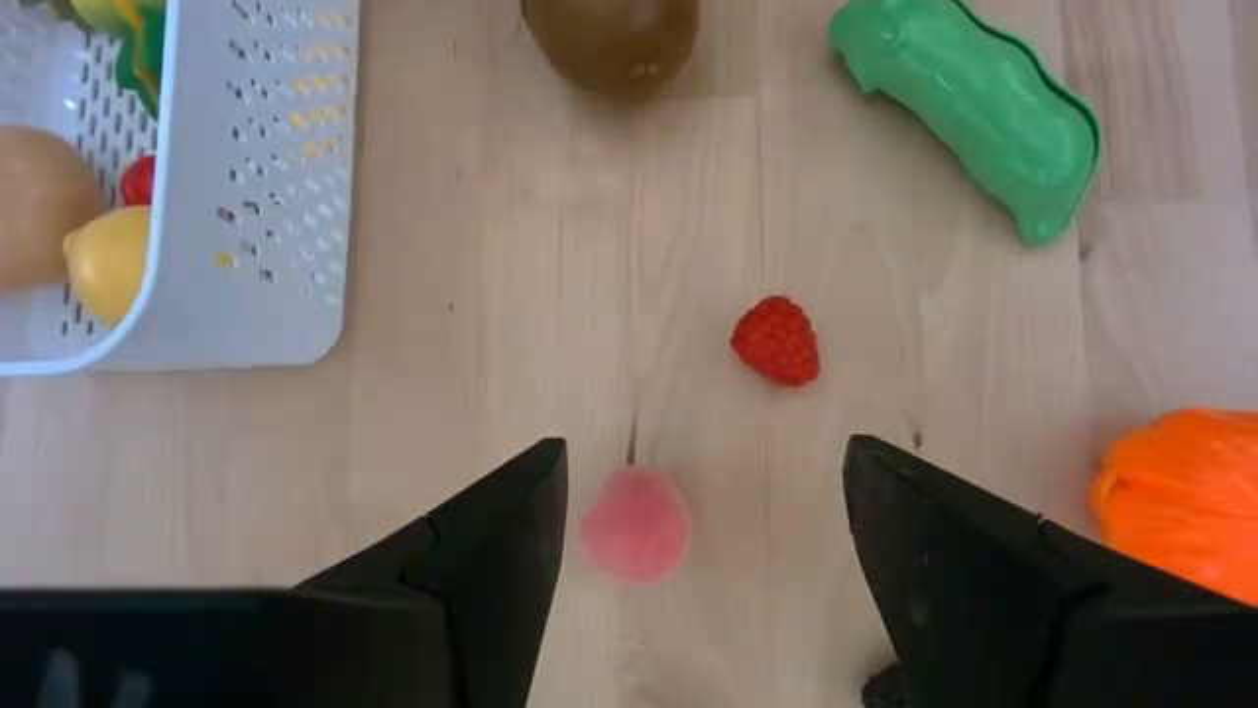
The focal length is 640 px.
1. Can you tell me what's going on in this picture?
A black two-fingered gripper is held over a tabletop scattered with what look like toy fruits and vegetables, with a perforated basket holding more of them at the upper left.
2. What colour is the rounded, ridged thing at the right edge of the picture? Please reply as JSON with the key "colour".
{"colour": "orange"}
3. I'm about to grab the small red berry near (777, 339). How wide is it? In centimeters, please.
2.4 cm
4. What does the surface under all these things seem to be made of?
It seems to be made of light-coloured wood.
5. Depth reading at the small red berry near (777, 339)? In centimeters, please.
18.4 cm
